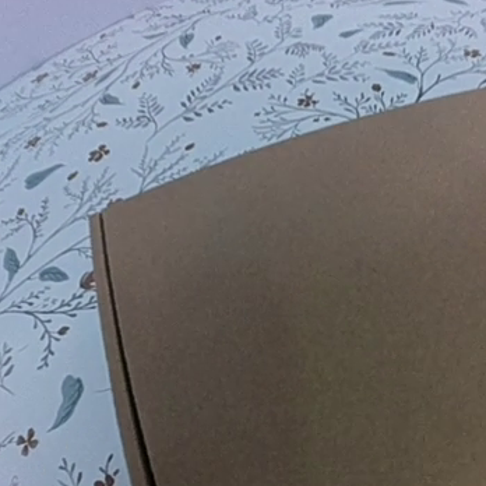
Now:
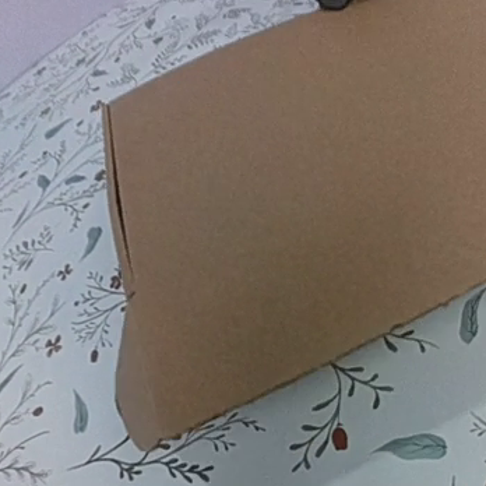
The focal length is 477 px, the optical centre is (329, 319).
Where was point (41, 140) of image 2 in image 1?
[20, 188]
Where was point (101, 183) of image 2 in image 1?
[88, 297]
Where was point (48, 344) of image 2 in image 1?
out of view
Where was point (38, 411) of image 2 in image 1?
out of view
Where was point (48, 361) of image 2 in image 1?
out of view
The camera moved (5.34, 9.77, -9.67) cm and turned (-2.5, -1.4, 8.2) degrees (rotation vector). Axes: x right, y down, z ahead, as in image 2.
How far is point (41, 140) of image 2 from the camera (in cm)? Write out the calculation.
Match in image 1: (20, 188)
Lens distortion: too large to triangulate
Depth ≈ 37.2 cm
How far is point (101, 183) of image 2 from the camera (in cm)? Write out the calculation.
Match in image 1: (88, 297)
Lens distortion: too large to triangulate
Depth ≈ 31.8 cm
